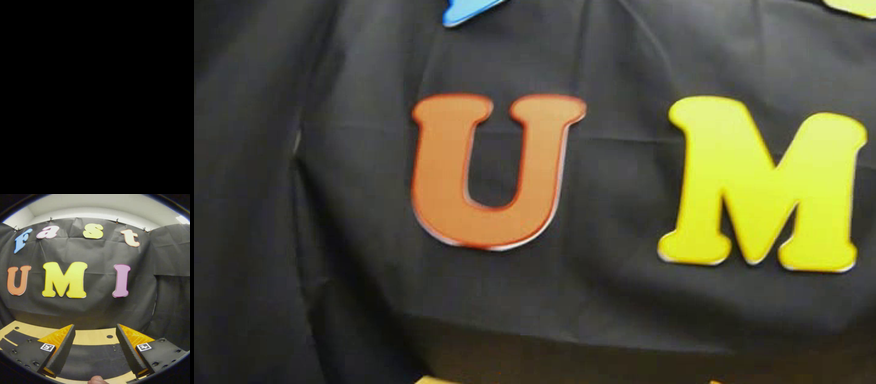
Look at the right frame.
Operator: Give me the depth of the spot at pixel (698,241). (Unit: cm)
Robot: 52.8 centimetres
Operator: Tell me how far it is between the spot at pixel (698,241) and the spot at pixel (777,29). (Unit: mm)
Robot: 452 millimetres
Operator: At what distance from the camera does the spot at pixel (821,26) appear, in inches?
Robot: 20.2 inches
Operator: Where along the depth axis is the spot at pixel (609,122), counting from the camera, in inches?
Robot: 23.0 inches
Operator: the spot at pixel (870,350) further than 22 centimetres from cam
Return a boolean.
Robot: true
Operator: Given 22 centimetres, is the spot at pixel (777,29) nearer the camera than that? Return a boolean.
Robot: false
